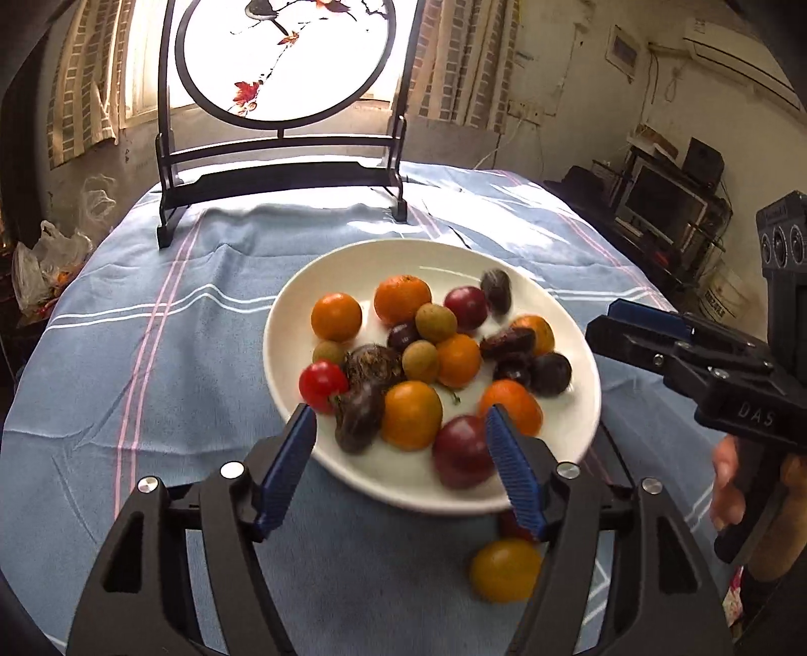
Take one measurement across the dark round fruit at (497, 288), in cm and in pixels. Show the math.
Real span: about 4.1 cm
Endpoints: (489, 270), (508, 312)
Span in the image = sqrt((508 - 489)^2 + (312 - 270)^2) = 46 px
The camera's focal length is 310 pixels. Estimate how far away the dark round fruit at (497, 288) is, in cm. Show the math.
Distance = focal length * real span / span in the image = 310 * 4.1 / 46 = 27.6 cm
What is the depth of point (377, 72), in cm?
33.1
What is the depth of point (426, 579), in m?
0.128
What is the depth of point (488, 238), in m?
0.425
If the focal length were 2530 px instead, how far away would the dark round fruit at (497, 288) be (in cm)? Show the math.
Distance = focal length * real span / span in the image = 2530 * 4.1 / 46 = 225.5 cm
